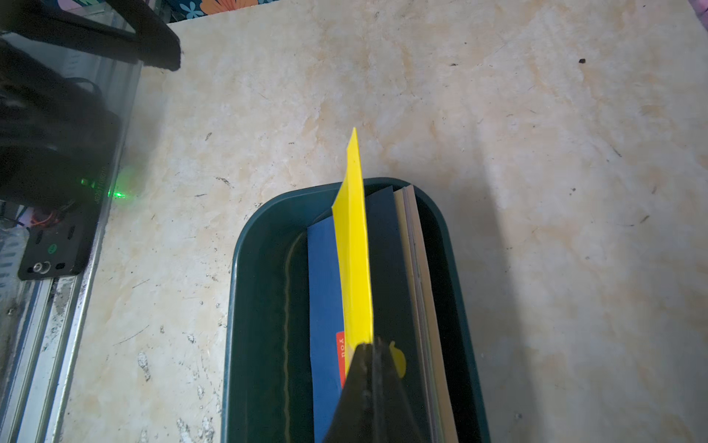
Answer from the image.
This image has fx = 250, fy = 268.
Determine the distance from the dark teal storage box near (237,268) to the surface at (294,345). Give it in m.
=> Around 0.093 meters, point to point.
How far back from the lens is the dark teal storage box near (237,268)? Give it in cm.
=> 17.5 centimeters.
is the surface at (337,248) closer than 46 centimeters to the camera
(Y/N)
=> Y
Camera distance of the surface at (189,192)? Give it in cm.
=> Depth: 28.9 centimeters.
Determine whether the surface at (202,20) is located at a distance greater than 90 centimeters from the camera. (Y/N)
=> N
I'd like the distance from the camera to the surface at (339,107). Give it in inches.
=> 11.7 inches, roughly.
